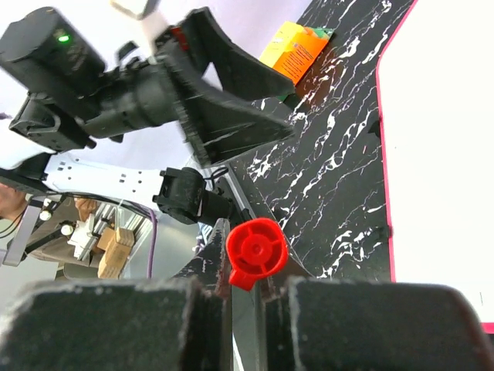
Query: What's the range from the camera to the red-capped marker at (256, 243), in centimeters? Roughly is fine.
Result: Around 8 centimeters.
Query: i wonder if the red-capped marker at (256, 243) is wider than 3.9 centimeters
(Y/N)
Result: N.
